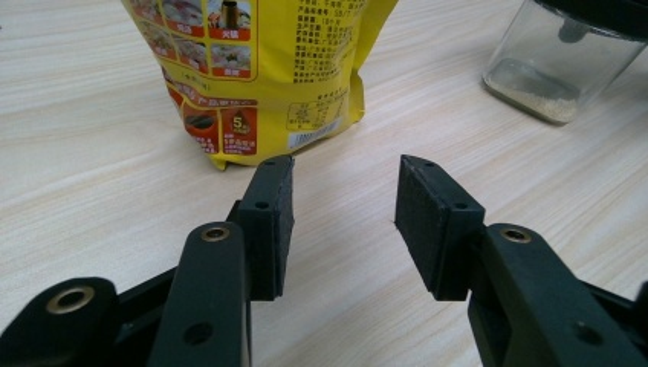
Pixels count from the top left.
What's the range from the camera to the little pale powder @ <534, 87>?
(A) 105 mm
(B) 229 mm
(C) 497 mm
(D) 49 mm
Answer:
B
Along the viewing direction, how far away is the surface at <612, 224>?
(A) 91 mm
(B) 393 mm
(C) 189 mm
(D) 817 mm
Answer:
C
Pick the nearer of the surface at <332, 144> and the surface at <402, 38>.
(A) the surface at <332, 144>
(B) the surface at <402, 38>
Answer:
A
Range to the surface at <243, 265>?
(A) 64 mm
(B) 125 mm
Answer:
A
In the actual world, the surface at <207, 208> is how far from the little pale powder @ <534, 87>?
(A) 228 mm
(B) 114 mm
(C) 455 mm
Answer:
A
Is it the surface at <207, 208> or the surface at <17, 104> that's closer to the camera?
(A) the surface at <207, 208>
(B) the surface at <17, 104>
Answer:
A
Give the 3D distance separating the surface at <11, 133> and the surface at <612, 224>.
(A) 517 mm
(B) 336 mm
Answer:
B
